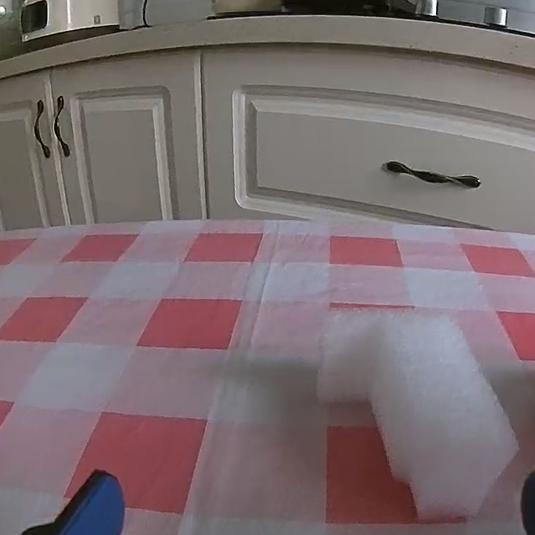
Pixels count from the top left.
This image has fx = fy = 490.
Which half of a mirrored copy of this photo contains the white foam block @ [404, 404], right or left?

left

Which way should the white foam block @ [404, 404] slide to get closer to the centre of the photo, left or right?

left

